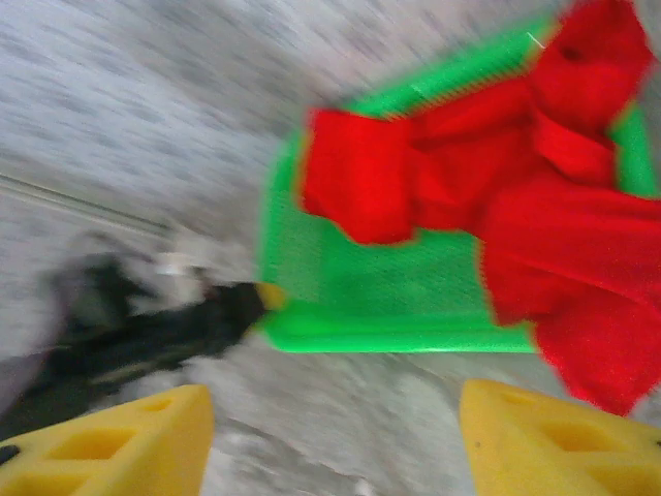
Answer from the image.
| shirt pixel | (465,197) |
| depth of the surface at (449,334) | 31 cm |
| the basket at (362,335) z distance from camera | 37 cm |
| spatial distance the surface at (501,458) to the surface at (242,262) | 62 cm |
